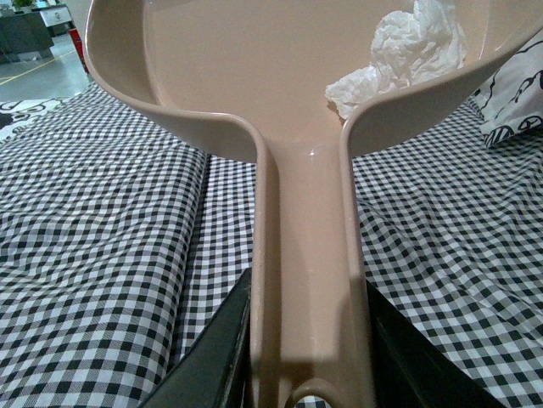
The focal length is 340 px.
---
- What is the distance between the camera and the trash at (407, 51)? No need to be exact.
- roughly 16 cm
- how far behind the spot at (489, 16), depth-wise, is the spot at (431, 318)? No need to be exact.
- roughly 25 cm
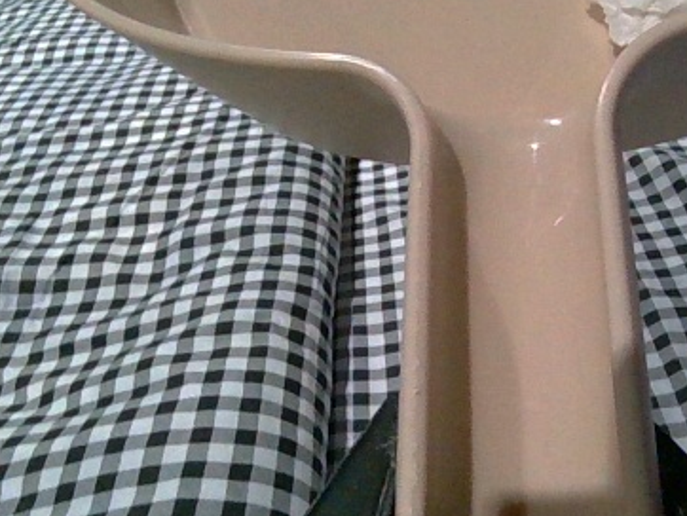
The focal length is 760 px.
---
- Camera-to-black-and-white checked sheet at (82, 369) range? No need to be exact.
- roughly 46 cm
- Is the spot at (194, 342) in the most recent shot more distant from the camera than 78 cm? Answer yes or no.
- no
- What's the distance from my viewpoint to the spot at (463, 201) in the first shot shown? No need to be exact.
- roughly 58 cm
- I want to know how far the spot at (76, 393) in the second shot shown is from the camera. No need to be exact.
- roughly 43 cm
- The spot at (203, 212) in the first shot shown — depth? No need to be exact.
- roughly 65 cm
